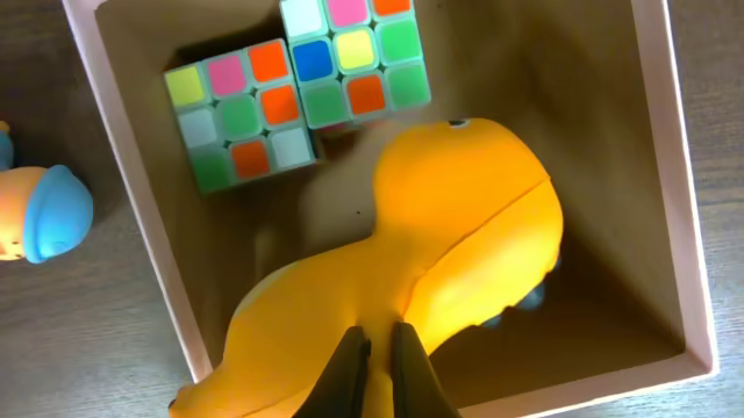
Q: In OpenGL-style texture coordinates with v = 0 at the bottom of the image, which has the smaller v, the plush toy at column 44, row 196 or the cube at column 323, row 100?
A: The plush toy
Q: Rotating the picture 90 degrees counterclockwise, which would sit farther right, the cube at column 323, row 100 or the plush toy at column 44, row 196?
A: The plush toy
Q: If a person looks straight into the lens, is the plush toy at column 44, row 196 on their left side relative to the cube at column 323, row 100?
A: No
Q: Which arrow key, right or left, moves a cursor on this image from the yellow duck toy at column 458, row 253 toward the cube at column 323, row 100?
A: Left
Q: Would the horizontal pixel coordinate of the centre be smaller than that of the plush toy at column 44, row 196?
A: No
